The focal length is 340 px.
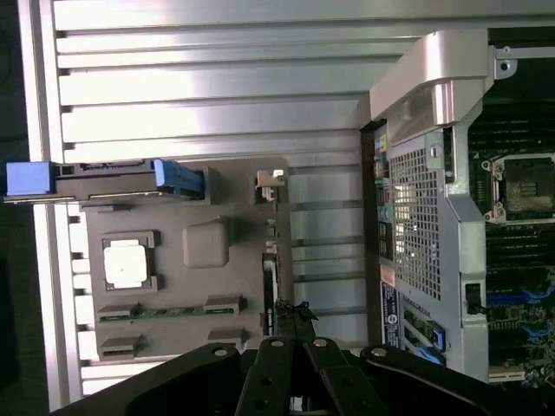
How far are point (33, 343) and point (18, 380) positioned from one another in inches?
5.60

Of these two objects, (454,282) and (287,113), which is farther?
(287,113)

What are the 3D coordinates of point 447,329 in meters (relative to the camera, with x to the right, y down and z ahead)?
(0.117, 0.081, 0.233)

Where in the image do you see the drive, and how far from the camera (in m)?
(114, 178), 0.217 m

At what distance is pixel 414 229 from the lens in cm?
27.7

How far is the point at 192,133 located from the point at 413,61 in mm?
233

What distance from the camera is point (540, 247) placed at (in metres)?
0.37

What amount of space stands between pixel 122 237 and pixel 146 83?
0.17 metres

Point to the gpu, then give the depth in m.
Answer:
(270,277), 0.296 m

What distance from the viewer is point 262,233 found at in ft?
1.22

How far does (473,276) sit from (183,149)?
29.6 centimetres

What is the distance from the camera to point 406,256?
296mm

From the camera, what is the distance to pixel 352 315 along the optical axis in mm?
383

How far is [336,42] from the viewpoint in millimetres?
372

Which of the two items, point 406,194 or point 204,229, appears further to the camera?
point 406,194

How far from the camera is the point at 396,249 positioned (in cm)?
31.8

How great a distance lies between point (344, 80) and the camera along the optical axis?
374mm

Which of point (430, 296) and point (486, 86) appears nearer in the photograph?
point (486, 86)

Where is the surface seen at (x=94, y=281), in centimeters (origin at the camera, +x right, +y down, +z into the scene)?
(-19.7, 7.5, 36.5)
